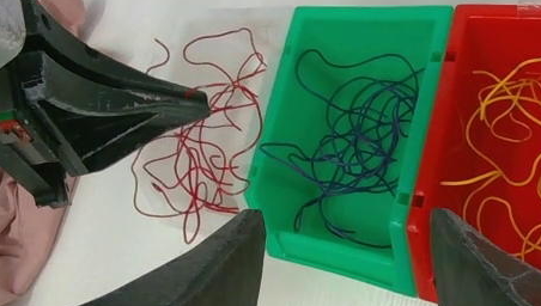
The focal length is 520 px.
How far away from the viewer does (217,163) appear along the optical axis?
1.596ft

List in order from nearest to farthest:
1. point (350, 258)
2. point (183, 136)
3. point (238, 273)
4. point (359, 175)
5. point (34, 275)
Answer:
point (238, 273)
point (350, 258)
point (359, 175)
point (183, 136)
point (34, 275)

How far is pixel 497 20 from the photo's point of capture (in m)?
0.29

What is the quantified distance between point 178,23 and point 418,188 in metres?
0.38

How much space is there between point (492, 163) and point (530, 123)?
36 millimetres

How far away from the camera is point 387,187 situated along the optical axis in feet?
1.24

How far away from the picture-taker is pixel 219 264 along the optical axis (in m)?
0.10

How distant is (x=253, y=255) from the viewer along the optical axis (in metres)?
0.13

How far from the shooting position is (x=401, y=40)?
13.73 inches

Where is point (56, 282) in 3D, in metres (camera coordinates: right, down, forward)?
(-0.219, 0.136, 0.575)

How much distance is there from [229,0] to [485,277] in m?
0.49

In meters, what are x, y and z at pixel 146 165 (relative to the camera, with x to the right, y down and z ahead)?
(-0.121, 0.013, 0.542)

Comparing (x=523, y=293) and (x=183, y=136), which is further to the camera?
(x=183, y=136)

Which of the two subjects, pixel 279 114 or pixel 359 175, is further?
pixel 359 175

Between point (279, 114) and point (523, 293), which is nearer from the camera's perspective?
point (523, 293)

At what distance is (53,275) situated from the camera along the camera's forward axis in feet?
1.91

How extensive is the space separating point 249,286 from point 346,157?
27.9cm

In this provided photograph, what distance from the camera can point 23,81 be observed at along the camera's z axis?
22.8 centimetres

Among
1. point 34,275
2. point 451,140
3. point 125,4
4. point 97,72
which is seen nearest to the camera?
point 97,72

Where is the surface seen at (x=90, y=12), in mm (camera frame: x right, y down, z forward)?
(-216, -172, 675)

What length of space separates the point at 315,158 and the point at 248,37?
172 millimetres

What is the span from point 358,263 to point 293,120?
111 mm

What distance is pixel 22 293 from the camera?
0.59 m
